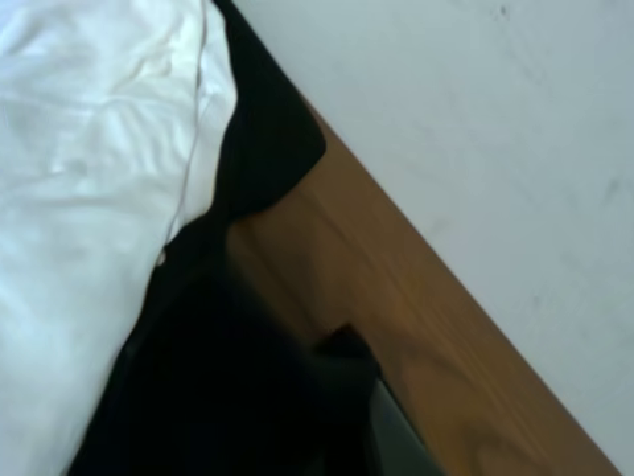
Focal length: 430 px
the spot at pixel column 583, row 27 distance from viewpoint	21.9 cm.
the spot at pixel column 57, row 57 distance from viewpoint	21.6 cm.
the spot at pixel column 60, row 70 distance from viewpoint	21.4 cm.
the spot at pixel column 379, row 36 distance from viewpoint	28.5 cm.
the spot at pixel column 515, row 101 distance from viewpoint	25.6 cm.
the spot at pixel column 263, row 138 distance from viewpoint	28.4 cm.
